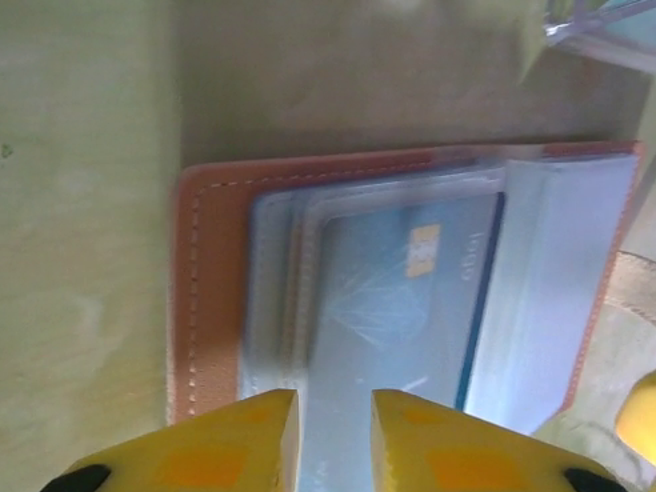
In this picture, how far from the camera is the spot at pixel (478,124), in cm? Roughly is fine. about 13 centimeters
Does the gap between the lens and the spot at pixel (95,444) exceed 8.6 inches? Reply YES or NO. NO
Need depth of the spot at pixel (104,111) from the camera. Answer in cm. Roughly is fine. about 7 centimeters
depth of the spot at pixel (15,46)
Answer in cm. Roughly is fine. about 6 centimeters
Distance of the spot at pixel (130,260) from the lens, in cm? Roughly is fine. about 8 centimeters
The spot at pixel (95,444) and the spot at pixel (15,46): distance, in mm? about 65 millimeters
